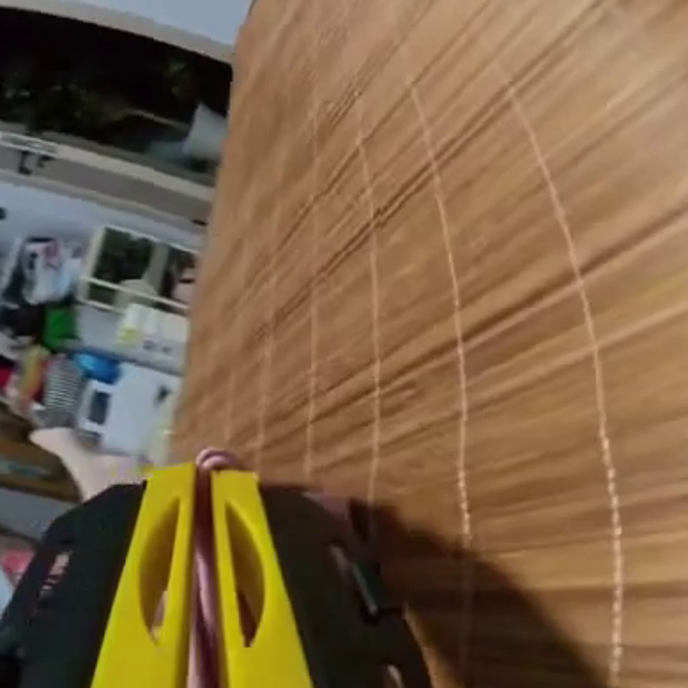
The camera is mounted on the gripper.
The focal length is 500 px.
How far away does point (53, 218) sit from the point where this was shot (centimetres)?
247.5 centimetres
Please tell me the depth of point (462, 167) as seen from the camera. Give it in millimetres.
250 millimetres
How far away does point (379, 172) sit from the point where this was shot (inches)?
12.9 inches
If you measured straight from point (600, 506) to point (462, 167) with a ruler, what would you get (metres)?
0.175 metres
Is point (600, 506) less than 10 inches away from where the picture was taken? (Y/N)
Y
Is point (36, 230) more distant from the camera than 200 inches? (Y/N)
N
